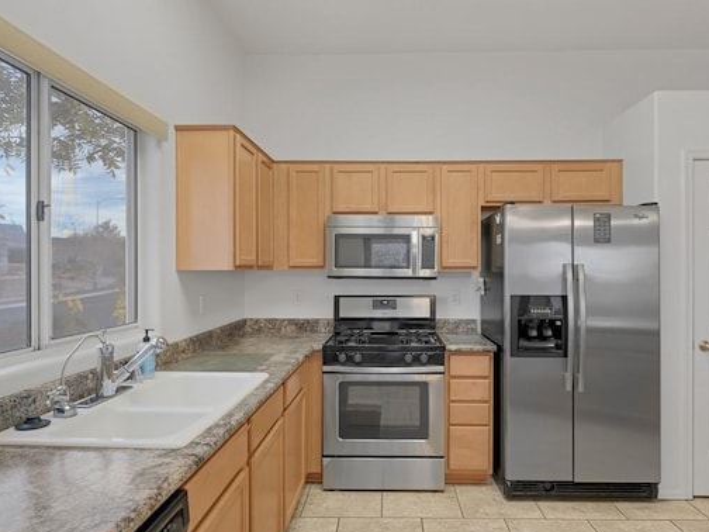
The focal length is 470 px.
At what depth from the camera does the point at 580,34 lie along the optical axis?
3.40 metres

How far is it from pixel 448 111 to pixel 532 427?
2.48 meters

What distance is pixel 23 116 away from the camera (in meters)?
1.74

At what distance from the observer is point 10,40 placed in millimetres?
1486

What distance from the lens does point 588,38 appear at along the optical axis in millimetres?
3470

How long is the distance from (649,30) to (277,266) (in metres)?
3.25

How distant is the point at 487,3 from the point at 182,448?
3116 millimetres

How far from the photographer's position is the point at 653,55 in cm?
363

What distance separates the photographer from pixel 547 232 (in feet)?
9.40

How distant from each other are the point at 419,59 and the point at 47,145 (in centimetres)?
287

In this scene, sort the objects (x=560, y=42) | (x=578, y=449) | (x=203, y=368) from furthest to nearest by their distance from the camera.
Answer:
(x=560, y=42), (x=578, y=449), (x=203, y=368)

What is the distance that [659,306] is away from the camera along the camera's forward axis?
2806 millimetres

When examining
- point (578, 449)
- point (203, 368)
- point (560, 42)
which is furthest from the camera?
point (560, 42)

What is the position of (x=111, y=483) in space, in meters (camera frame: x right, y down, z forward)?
(-0.56, 0.50, 1.11)

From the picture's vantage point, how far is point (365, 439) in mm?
3065

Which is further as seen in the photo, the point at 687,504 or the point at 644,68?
the point at 644,68

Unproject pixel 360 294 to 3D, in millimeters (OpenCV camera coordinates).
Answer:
(58, 235, 3789)

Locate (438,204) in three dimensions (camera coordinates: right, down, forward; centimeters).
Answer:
(63, -46, 345)

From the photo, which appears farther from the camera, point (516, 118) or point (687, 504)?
point (516, 118)

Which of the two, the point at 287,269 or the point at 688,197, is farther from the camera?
the point at 287,269

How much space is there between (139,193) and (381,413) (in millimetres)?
1961

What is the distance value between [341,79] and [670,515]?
3799 mm

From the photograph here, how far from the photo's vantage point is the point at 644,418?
2.80m
